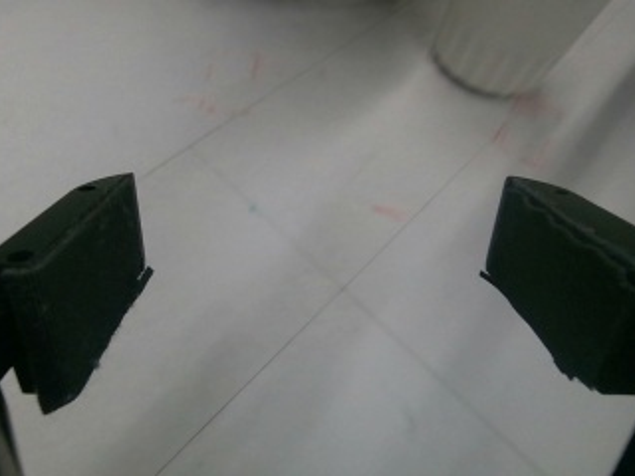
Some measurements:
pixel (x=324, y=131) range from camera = 8.1 inches
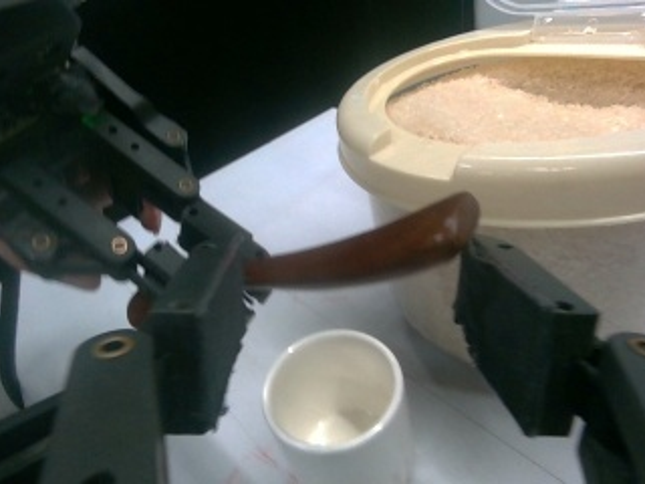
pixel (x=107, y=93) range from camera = 6.5 inches
